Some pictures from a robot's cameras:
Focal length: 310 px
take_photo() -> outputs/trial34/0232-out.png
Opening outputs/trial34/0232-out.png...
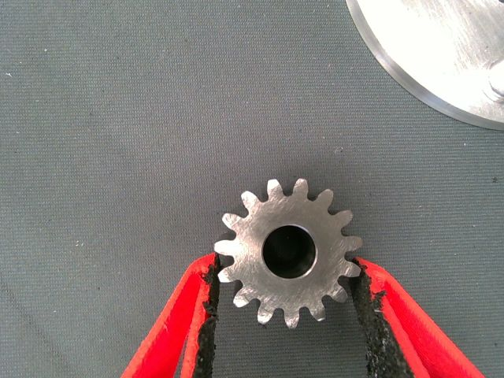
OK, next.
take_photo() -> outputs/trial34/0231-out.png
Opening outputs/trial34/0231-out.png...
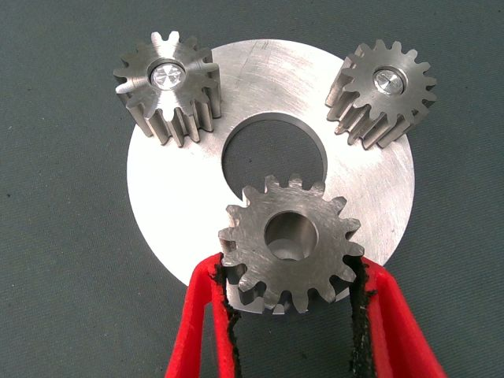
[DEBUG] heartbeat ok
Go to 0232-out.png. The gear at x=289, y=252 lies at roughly 99 millimetres from the camera.
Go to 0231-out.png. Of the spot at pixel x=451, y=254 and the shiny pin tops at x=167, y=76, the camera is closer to the shiny pin tops at x=167, y=76.
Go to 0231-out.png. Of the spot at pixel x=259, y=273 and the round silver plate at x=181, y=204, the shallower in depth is the spot at pixel x=259, y=273.
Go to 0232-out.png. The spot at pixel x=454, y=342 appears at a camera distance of 110 millimetres.
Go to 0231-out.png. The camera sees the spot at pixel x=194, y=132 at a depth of 146 millimetres.
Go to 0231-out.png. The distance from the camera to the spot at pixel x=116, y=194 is 154 millimetres.
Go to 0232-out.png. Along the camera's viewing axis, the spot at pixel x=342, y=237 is 94 millimetres out.
